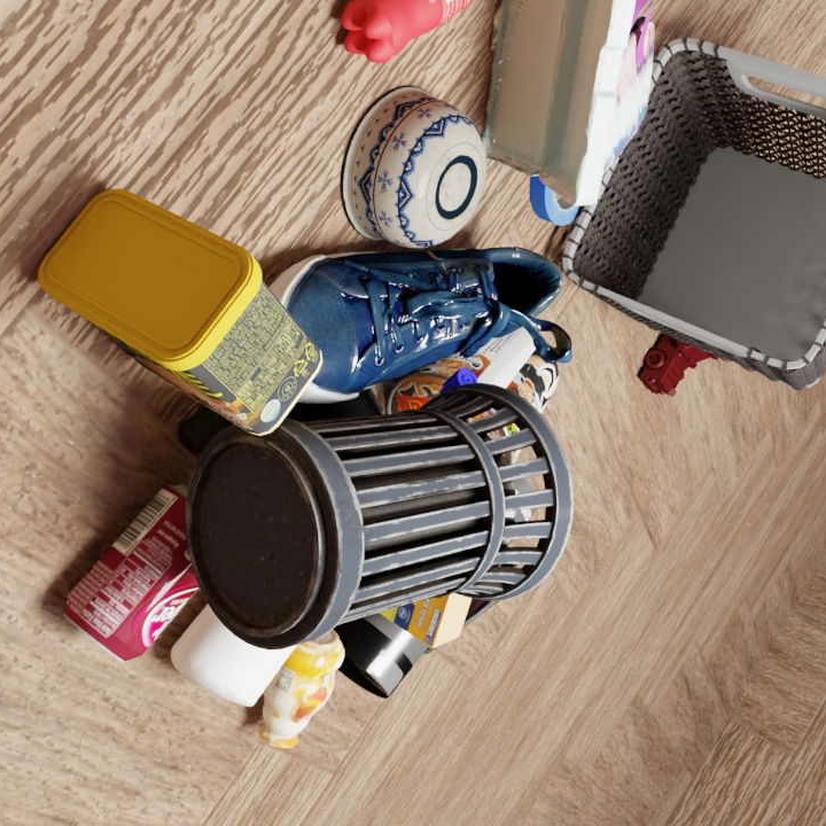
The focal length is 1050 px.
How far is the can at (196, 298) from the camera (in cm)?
59.9
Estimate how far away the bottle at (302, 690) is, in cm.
91.3
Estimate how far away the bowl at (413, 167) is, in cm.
76.6
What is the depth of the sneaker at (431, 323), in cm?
76.5
